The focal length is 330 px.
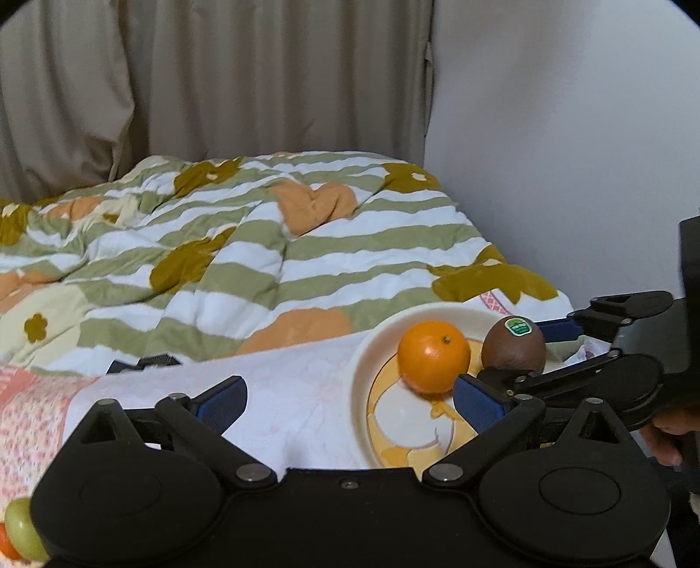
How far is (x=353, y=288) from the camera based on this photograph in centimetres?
56.8

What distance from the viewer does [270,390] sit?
0.251 metres

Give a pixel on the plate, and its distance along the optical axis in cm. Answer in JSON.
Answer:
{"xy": [363, 363], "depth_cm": 24.1}

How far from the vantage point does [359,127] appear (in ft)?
4.004

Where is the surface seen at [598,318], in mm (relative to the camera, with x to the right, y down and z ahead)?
(177, 10, 184)

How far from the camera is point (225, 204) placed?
2.565 ft

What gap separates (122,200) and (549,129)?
46.57 inches

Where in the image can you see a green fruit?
(22, 529)

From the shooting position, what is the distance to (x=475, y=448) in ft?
0.230

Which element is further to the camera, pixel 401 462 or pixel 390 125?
pixel 390 125

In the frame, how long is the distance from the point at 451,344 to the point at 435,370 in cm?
2.2

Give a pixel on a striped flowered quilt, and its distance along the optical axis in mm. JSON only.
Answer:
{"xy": [263, 245], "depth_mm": 629}

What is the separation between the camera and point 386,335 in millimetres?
260

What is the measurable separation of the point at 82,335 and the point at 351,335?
21.11 inches

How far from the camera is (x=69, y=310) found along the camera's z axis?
1.590ft

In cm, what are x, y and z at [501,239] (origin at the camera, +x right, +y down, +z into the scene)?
(45.4, -19.7, 89.5)

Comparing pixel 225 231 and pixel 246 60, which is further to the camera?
pixel 246 60

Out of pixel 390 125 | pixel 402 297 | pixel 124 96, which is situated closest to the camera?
pixel 402 297

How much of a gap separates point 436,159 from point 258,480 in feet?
4.145

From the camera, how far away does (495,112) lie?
0.765 m

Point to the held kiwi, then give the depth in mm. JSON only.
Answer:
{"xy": [514, 350], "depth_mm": 207}
